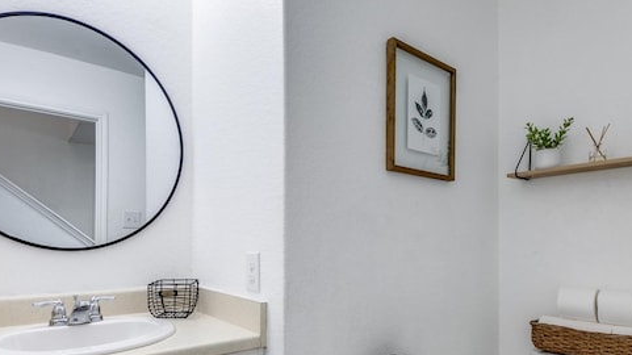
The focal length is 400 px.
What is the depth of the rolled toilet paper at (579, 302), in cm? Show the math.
Edges: (556, 304), (595, 304)
Real size ≈ 15.1 cm
Apparent size = 595 − 556 = 39 px
Depth = focal length × real size / apparent size = 400 × 15.1 / 39 = 154.9 cm
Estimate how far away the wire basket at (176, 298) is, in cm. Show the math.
Edges: (146, 298), (198, 298)
Real size ≈ 19.6 cm
Apparent size = 198 − 146 = 52 px
Depth = focal length × real size / apparent size = 400 × 19.6 / 52 = 150.8 cm
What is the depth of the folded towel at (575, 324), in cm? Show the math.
Edges: (537, 319), (613, 330)
Real size ≈ 28.8 cm
Apparent size = √((613 − 537)² + (330 − 319)²) = 77 px
Depth = focal length × real size / apparent size = 400 × 28.8 / 77 = 149.6 cm
